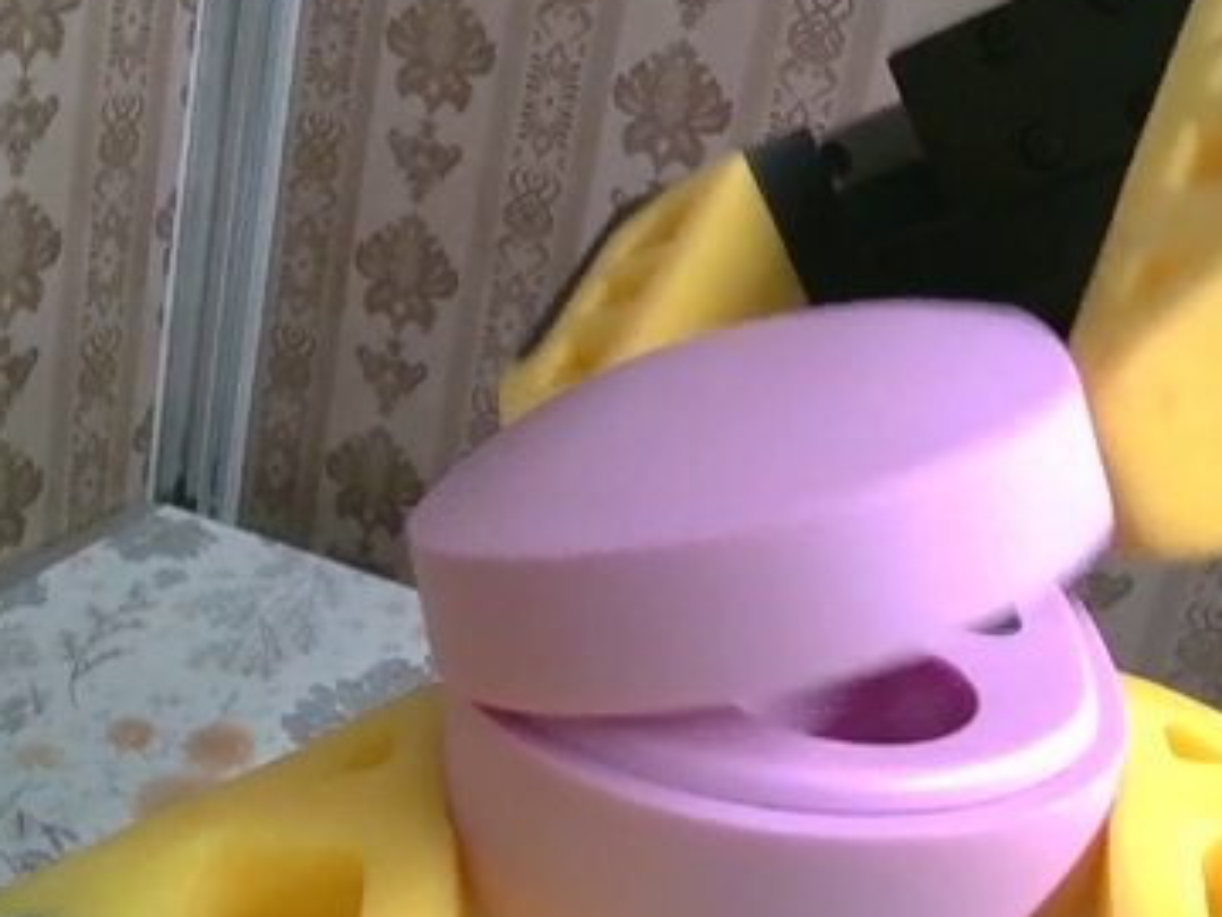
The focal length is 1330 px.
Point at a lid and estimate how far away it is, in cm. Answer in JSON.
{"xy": [792, 497], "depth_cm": 6.3}
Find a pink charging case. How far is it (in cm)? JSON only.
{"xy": [785, 742], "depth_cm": 6.3}
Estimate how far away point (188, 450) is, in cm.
81.6
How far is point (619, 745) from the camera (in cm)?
6.4
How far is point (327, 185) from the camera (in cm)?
78.8
